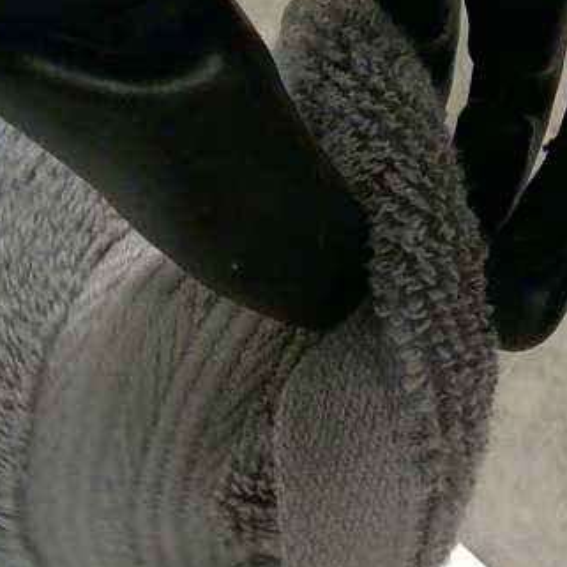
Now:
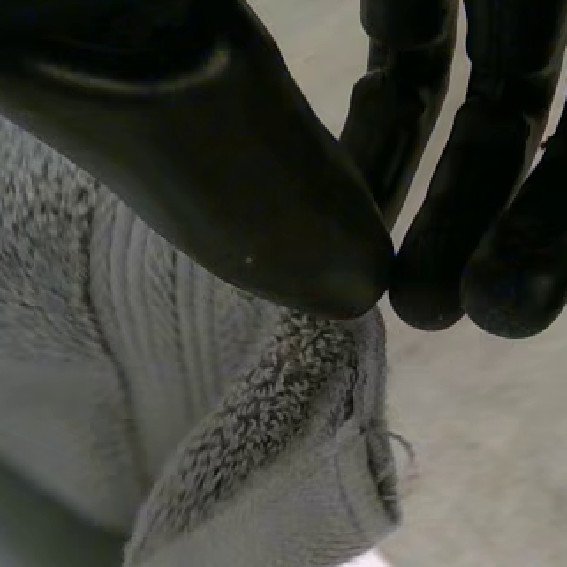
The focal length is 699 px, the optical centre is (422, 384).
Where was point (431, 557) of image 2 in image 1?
[473, 511]
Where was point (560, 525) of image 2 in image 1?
out of view
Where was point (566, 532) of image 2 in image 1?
out of view
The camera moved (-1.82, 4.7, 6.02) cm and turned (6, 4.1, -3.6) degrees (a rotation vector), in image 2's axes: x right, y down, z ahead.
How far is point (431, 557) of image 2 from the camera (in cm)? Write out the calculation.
Match in image 1: (473, 511)
Lens distortion: small
Corrected for the turn = (473, 511) rotated by (-6, -4.1, 3.6) degrees = (413, 589)
Disparity in y = 589 - 557 = 32 px
Pixels from centre = 589 - 384 = 205 px
Depth = (focal length × move down - pixels from centre × move ahead) / disparity = (699 × 4.7 - 205 × 6.02) / 32 = (3285.3 - 1234.1) / 32 = 2051.2 / 32 = 64.1 cm
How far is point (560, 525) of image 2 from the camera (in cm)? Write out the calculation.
Match in image 1: out of view, so can't triangulate
Estimated depth ≈ 60.4 cm
